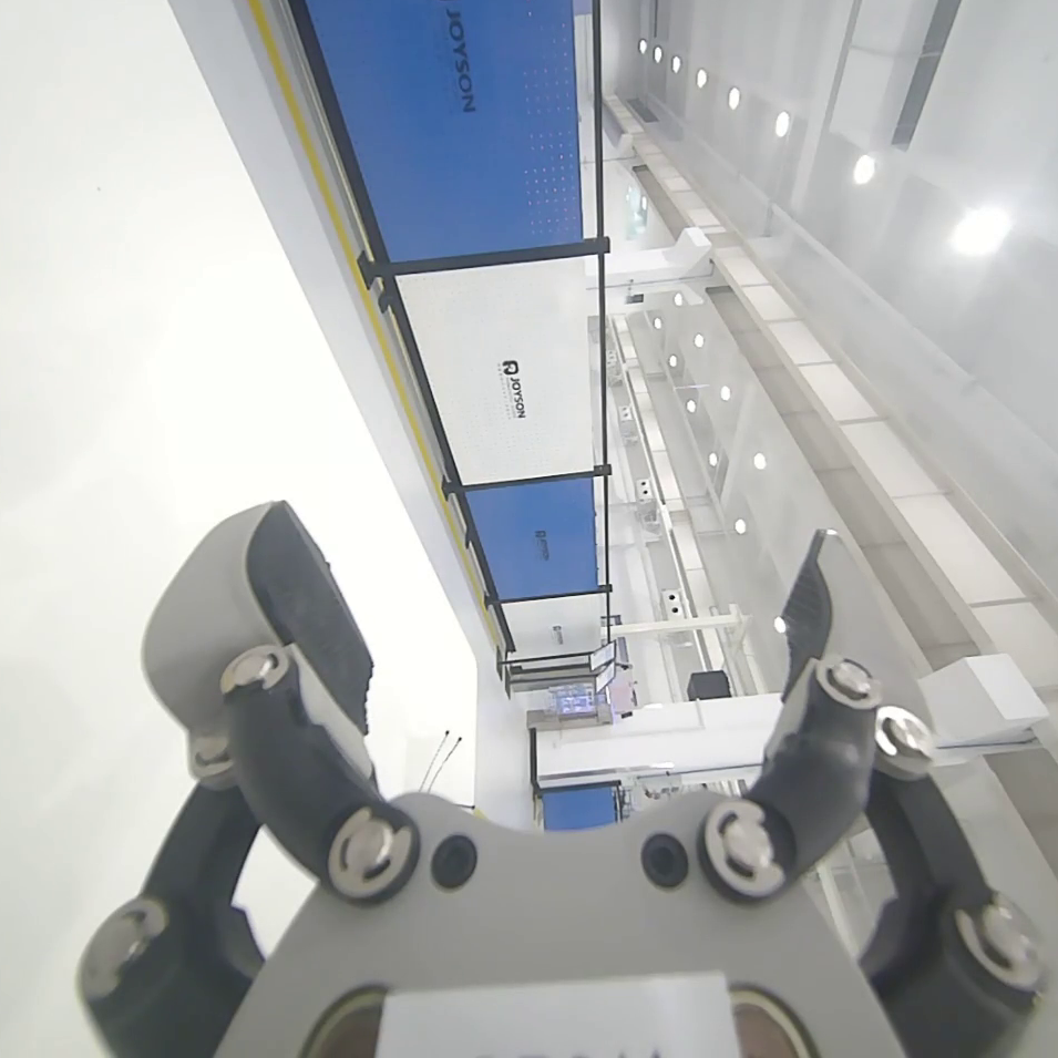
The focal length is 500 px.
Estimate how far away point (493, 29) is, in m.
1.651
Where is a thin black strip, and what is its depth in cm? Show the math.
Position in the image: (585, 247)
Endpoints: (375, 272), (609, 244)
Size in the image = √((609 − 375)² + (272 − 244)²) = 236 px
Physical size ≈ 93.9 cm
Depth = focal length × physical size ÷ size in the image = 500 × 93.9 ÷ 236 = 198.9 cm
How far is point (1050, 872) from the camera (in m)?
2.918
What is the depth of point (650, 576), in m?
6.026
